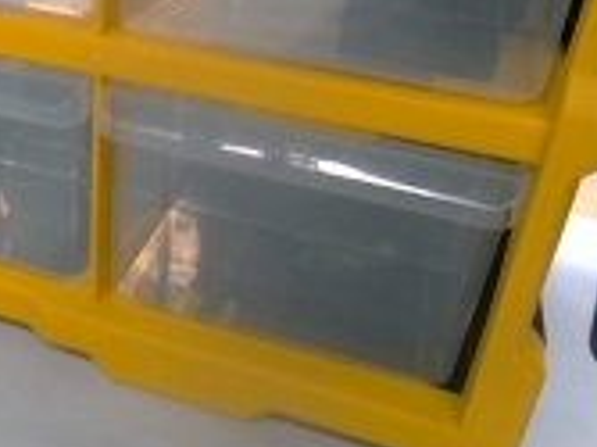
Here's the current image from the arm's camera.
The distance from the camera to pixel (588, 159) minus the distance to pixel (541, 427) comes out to -8.8 cm.
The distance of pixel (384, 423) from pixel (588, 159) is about 10.1 cm.
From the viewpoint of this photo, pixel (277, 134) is 21.3 cm away.
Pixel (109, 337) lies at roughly 25.7 cm from the camera.
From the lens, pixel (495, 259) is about 23.3 cm away.
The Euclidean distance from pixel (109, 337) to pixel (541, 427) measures 14.7 cm.
